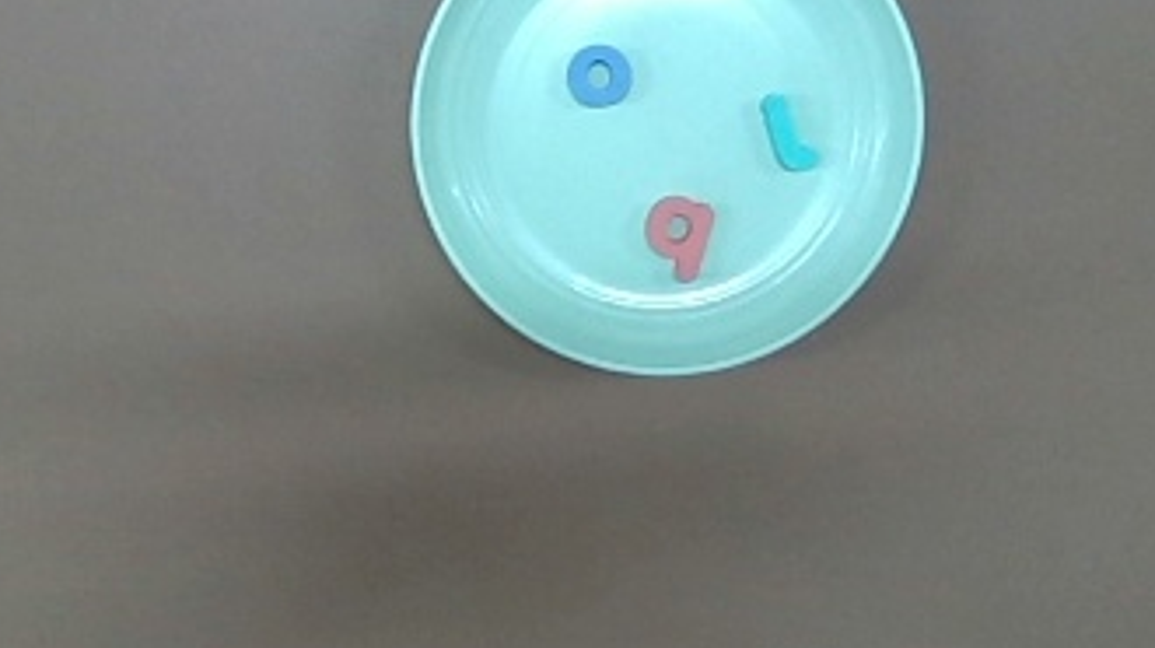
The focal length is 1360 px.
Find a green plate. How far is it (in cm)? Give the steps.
Position in the image: (670, 75)
Opposite edges: (411, 120), (922, 120)
Span in pixels = 922 − 411 = 511 px
Physical span ≈ 19.8 cm
Depth = focal length × physical span / span in pixels = 1360 × 19.8 / 511 = 52.7 cm
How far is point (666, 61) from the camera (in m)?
0.545
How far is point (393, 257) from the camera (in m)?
0.561
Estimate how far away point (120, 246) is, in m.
0.565
